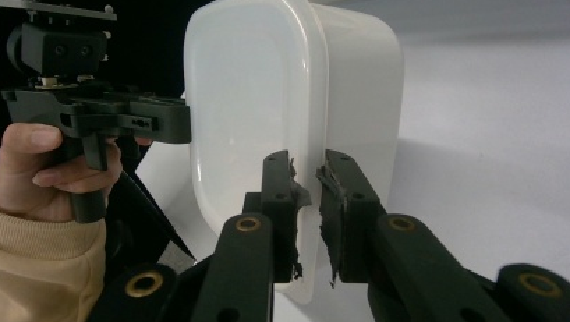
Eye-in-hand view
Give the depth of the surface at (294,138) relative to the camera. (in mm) I'd say 108 millimetres.
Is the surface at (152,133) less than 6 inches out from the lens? no
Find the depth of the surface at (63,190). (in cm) Approximately 23.5 centimetres.
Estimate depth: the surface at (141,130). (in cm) The depth is 18.8 centimetres.
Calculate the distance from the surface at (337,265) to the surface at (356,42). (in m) Best guess: 0.086 metres.
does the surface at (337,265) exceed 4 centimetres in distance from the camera yes
